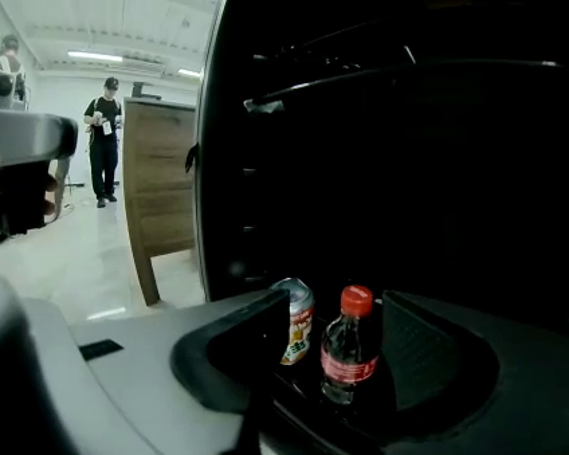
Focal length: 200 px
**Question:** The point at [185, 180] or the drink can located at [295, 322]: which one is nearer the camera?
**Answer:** the drink can located at [295, 322]

